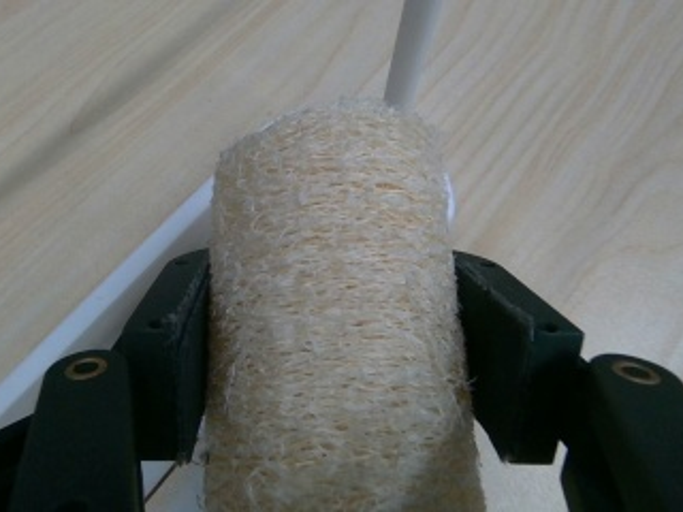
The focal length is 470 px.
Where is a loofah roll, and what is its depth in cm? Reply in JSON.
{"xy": [340, 421], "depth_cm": 5.6}
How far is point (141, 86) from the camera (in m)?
0.168
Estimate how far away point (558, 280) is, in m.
0.137
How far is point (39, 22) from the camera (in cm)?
18.1
